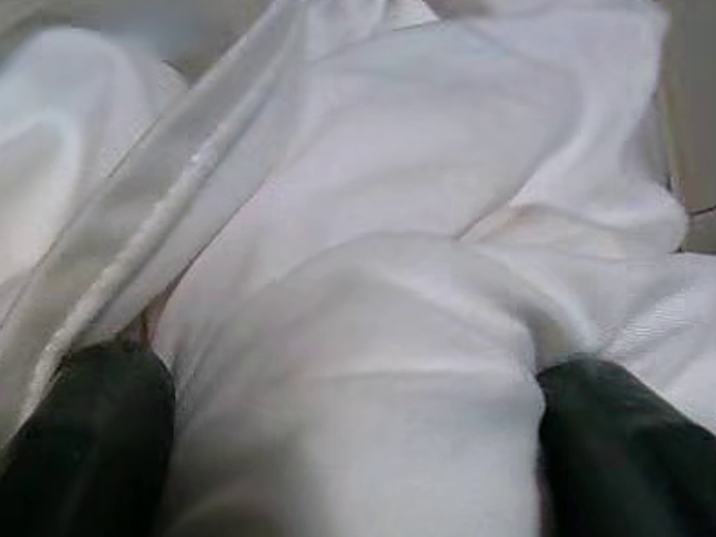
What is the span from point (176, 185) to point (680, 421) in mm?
63

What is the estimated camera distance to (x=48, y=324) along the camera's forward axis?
0.09m

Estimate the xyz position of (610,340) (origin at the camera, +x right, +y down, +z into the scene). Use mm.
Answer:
(34, 10, 103)

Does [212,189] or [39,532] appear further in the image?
[212,189]

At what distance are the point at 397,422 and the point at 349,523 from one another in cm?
1.1

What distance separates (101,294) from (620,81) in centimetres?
10.8

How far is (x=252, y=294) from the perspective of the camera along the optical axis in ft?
0.31

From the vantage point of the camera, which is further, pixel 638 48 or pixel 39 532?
pixel 638 48

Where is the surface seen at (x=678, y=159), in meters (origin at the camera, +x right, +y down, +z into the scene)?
(0.165, -0.056, 0.407)

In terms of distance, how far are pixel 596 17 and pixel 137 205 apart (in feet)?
0.36

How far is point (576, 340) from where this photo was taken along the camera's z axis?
0.318 feet

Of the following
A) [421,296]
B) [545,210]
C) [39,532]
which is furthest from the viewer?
[545,210]

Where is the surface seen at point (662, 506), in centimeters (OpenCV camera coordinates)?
(2.7, 2.2, 6.8)

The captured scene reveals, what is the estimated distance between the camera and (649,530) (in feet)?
0.22

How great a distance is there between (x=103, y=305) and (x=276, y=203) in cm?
2.8

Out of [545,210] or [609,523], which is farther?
[545,210]

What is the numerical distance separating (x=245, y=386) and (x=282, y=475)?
1.5cm

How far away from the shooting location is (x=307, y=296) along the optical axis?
89 mm

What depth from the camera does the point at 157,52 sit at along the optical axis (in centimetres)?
12.1

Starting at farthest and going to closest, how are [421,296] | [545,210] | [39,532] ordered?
[545,210]
[421,296]
[39,532]

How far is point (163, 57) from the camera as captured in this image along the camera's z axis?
122mm

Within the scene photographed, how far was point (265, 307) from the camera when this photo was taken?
3.60 inches

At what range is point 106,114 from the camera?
107 mm
